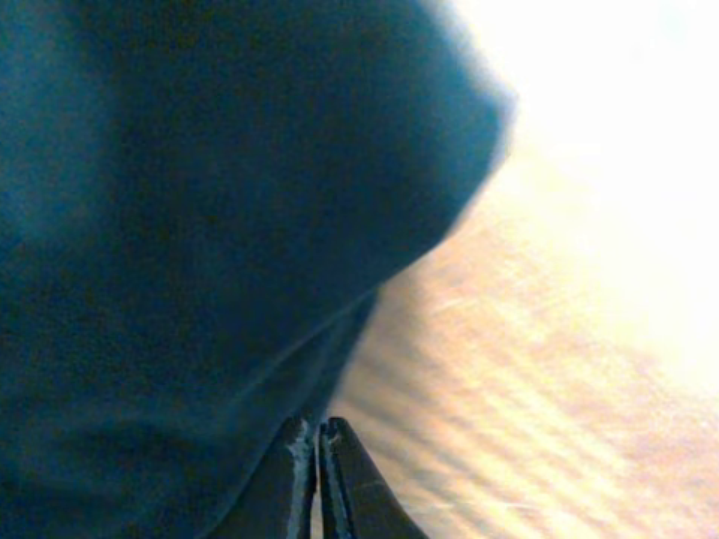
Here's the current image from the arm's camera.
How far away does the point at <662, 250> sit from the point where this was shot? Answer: About 246 mm.
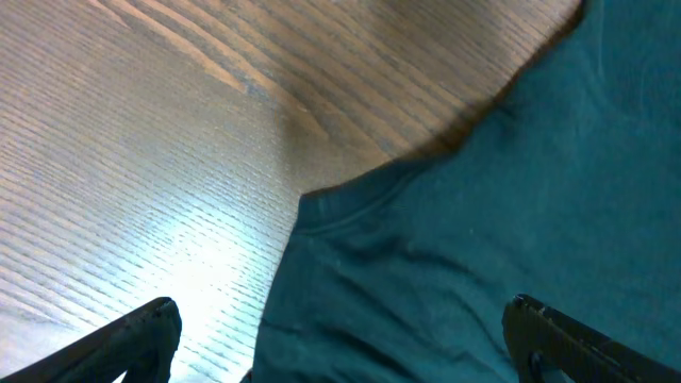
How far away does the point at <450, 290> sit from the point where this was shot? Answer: About 250 mm.
